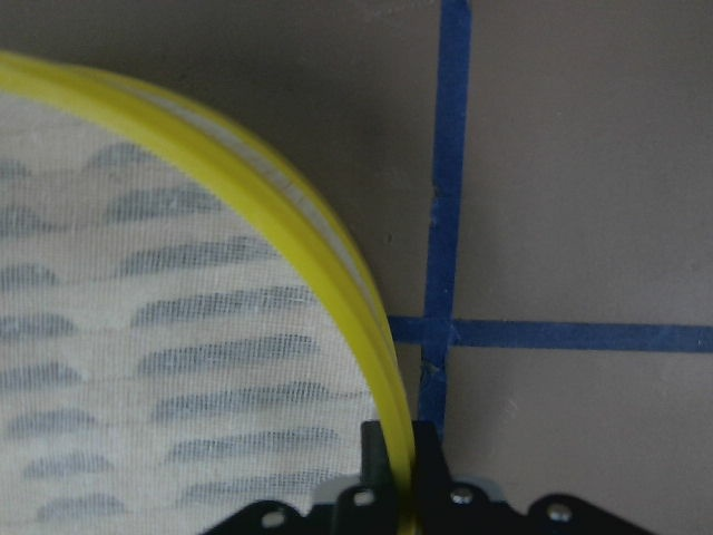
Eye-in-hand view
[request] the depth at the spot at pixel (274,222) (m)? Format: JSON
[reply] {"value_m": 0.112}
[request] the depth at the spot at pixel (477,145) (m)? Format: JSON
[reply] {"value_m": 0.168}
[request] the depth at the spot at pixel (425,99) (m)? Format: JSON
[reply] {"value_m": 0.165}
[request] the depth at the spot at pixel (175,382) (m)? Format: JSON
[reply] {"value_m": 0.170}
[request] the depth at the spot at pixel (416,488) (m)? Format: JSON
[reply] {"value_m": 0.126}
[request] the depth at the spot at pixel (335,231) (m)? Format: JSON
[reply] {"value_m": 0.148}
